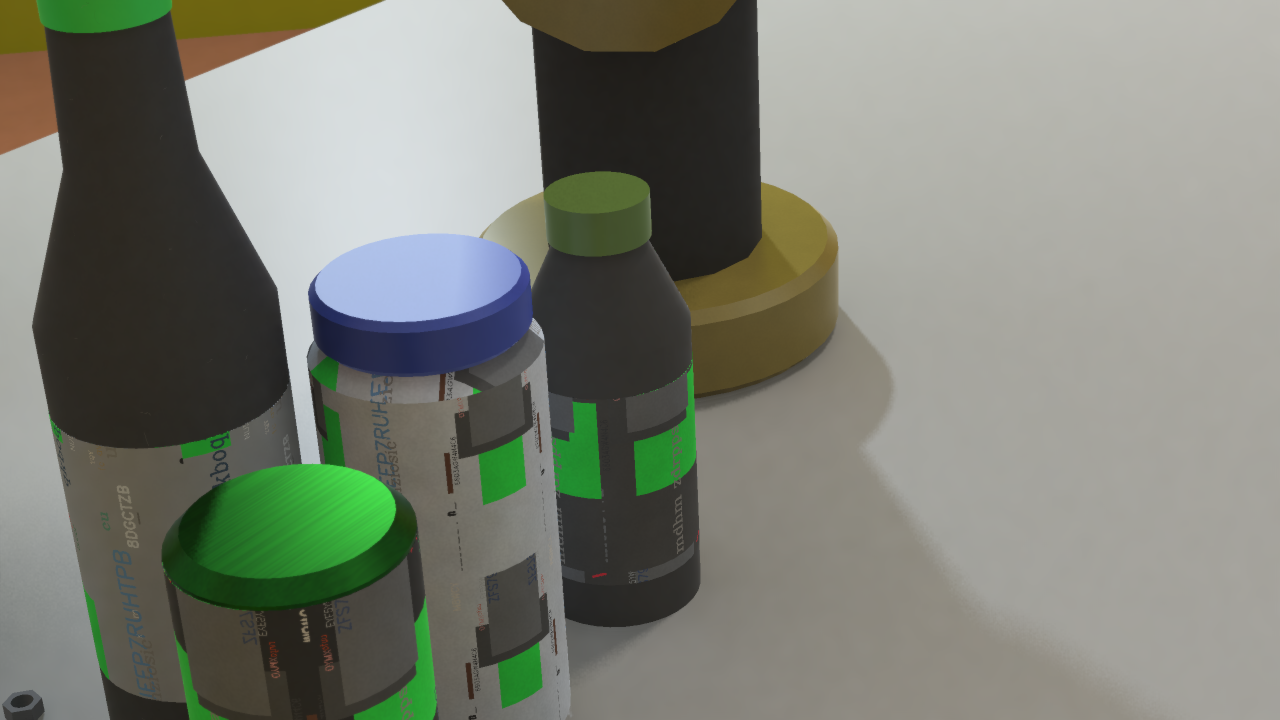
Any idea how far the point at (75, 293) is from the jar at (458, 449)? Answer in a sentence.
Measured point to point, the point at (75, 293) and the jar at (458, 449) are 99 mm apart.
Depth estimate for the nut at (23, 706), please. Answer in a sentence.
From the lens, the nut at (23, 706) is about 612 mm away.
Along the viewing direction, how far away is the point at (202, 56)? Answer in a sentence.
From where the picture was taken, the point at (202, 56) is about 3082 mm away.
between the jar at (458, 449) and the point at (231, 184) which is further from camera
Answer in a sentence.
Of the jar at (458, 449) and the point at (231, 184), the more distant from the viewpoint is the point at (231, 184).
